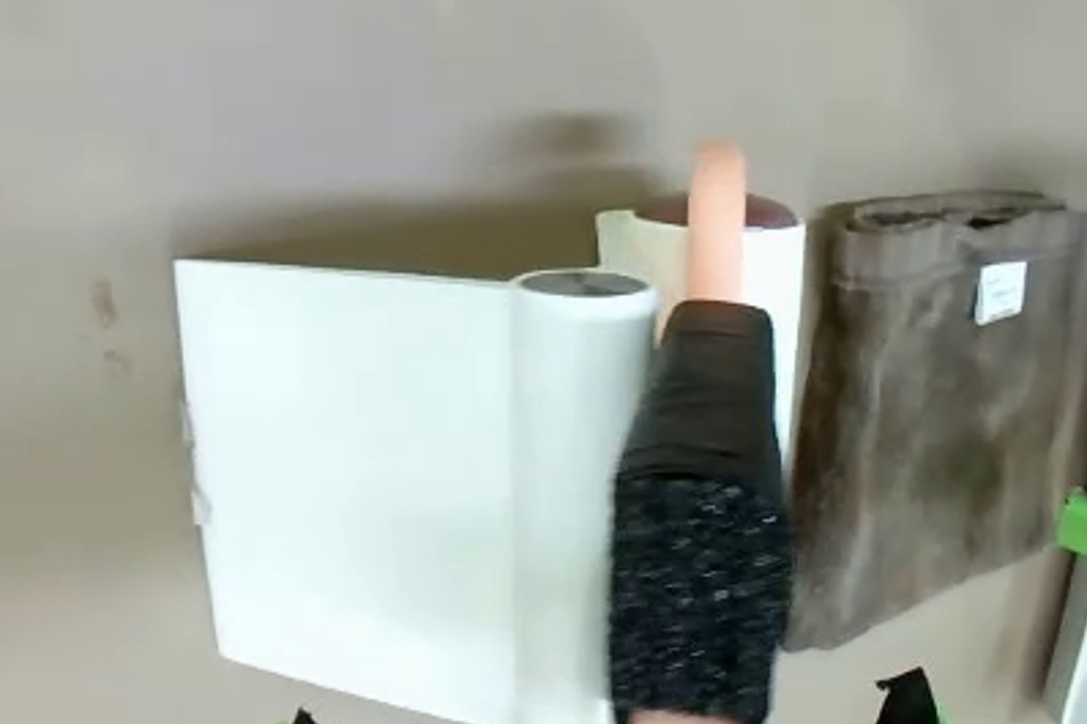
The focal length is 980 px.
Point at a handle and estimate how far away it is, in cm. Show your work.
Position in the image: (697, 561)
Edge pixels: (609, 552), (787, 559)
Size in the image = √((787 - 609)² + (559 - 552)²) = 178 px
Physical size ≈ 2.0 cm
Depth = focal length × physical size / size in the image = 980 × 2.0 / 178 = 11.0 cm
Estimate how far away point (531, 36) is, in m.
0.239
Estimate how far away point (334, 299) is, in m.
0.194
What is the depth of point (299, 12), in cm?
20.7
